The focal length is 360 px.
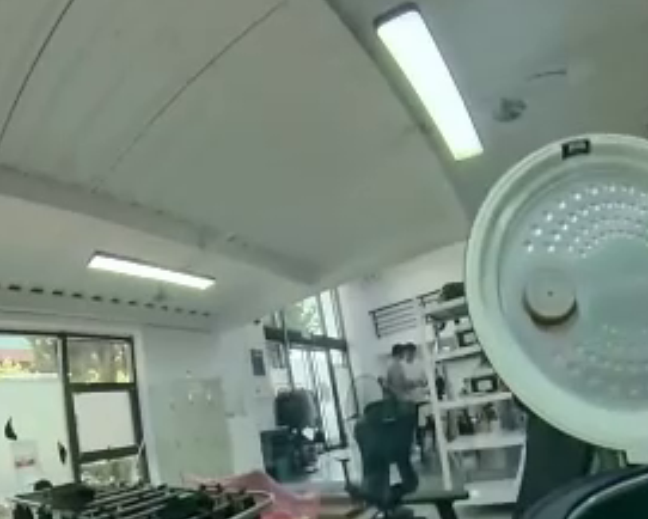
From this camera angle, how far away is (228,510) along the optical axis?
89.1 cm

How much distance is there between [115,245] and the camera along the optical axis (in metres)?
2.90

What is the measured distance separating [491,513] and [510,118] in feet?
9.42

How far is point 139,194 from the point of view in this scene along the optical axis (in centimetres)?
263.9

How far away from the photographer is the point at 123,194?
258.7 centimetres

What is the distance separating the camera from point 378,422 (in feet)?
8.03

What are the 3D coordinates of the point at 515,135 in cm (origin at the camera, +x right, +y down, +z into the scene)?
(142.6, -101.8, 271.8)

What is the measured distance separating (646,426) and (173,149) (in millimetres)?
2587

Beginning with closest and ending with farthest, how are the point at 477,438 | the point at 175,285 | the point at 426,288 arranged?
the point at 477,438 → the point at 175,285 → the point at 426,288

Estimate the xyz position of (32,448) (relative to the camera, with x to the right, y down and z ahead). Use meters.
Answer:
(-3.050, 1.683, 2.736)

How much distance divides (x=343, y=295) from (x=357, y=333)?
0.58 m

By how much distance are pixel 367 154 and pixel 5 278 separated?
3.43 m

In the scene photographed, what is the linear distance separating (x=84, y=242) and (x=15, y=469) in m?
2.39

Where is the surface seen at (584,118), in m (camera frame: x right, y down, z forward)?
(1.944, -1.210, 2.563)

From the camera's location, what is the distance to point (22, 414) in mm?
2824

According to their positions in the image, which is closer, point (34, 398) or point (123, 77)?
point (123, 77)

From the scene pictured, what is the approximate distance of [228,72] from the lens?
1947mm

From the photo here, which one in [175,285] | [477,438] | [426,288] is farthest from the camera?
[426,288]

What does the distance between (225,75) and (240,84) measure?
0.10 meters

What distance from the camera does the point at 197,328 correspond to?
4.72 m

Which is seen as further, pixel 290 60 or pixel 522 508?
pixel 290 60

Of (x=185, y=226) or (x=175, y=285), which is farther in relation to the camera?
(x=175, y=285)

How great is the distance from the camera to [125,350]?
13.289 ft
